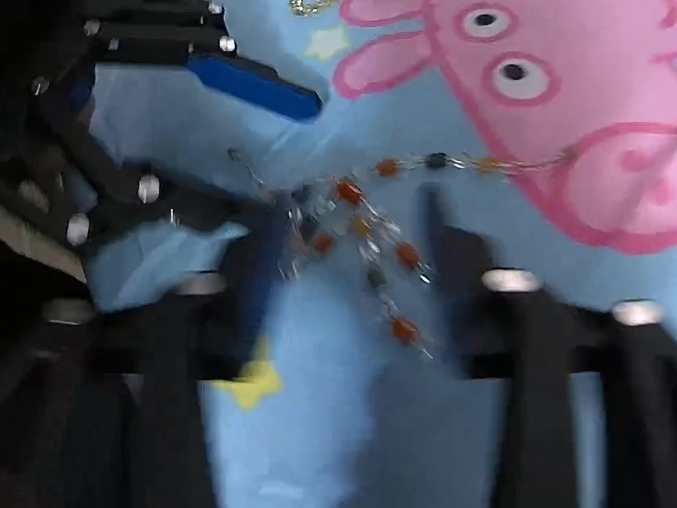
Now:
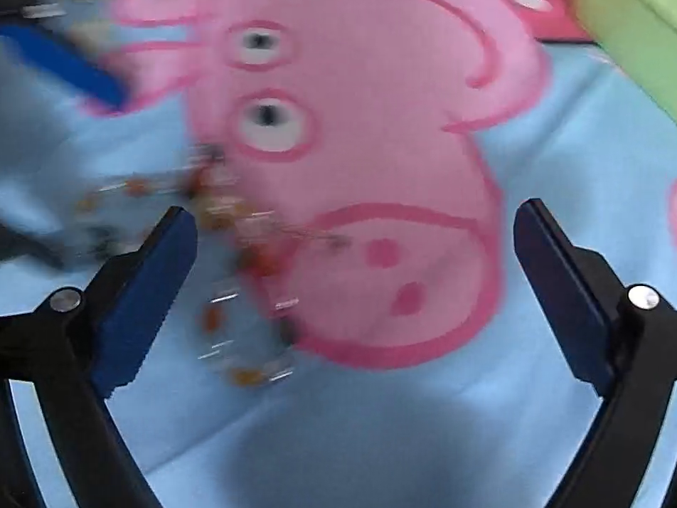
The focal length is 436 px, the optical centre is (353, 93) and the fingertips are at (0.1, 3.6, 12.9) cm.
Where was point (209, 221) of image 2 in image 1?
[490, 159]
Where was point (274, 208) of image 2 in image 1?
[541, 141]
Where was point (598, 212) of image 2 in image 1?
out of view
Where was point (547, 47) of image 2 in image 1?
out of view
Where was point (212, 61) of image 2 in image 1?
[450, 40]
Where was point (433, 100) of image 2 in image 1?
[636, 41]
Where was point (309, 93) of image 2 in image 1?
[539, 51]
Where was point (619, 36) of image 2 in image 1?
out of view
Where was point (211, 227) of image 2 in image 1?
[493, 165]
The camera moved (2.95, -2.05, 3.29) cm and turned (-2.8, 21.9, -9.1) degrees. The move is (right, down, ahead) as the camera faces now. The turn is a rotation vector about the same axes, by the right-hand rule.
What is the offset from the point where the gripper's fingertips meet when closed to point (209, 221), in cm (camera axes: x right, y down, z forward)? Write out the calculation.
Match in image 1: (490, 159)
Lens distortion: too large to triangulate
Depth ≈ 12.4 cm
Right of the camera ≈ -4.4 cm
Down from the camera ≈ 3.9 cm
From the fingertips = (right, down, depth) - fingertips = (-4.4, 3.9, 12.4) - (0.1, 3.6, 12.9) = (-4.5, 0.3, -0.5) cm
Between the fingers? maybe
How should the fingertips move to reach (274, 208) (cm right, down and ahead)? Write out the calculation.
Match in image 1: (541, 141)
Lens distortion: too large to triangulate
Depth ≈ 13.0 cm
Right of the camera ≈ -2.4 cm
Down from the camera ≈ 3.6 cm
From the fingertips = (right, down, depth) - fingertips = (-2.4, 3.6, 13.0) - (0.1, 3.6, 12.9) = (-2.5, 0.0, 0.1) cm
Between the fingers? maybe
